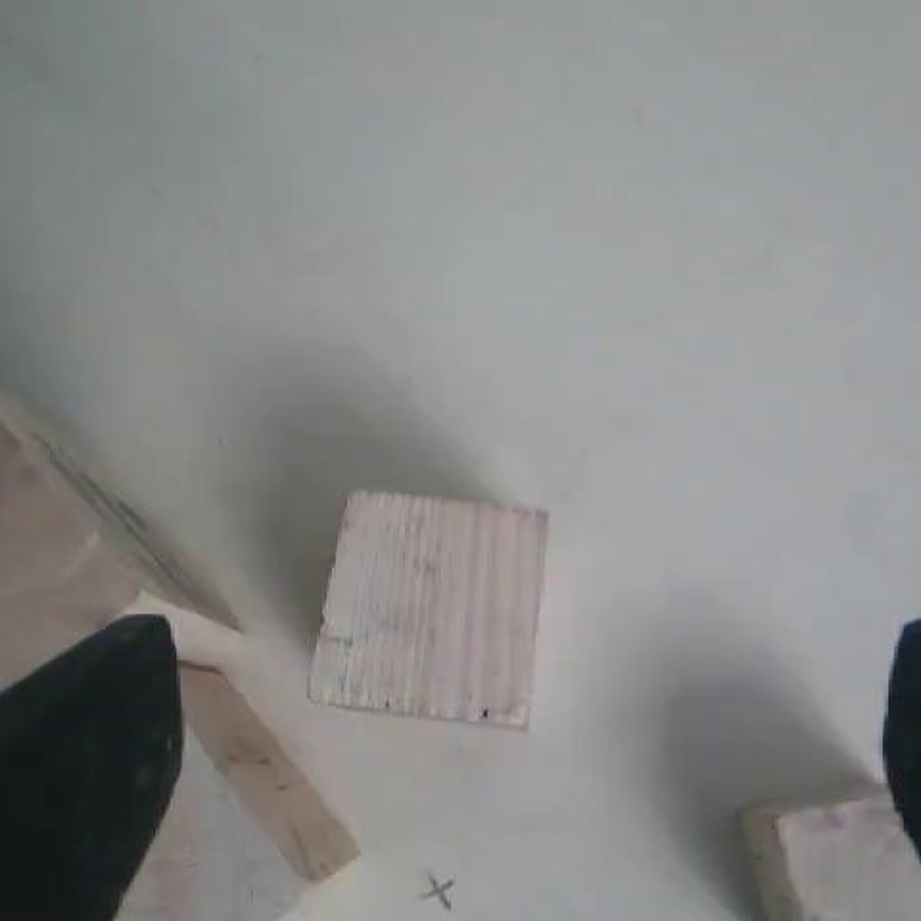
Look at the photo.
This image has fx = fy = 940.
Compared with the jaws, is the smallest cube at <824, 860> on the left or the right? Tell me briefly. Answer: The smallest cube at <824, 860> lies to the gripper's right.
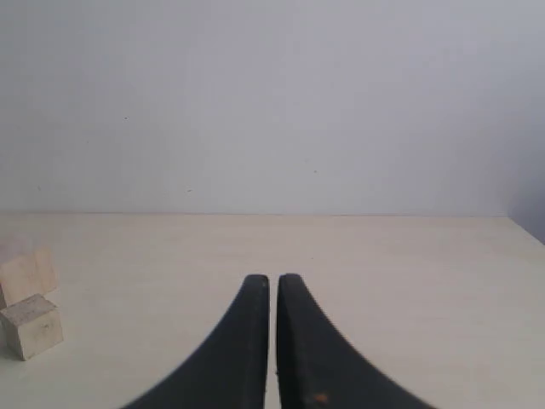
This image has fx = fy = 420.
Compared with the jaws, is the smallest cube at <32, 325> on the left or the right? Tell me briefly. Answer: The smallest cube at <32, 325> lies to the gripper's left.
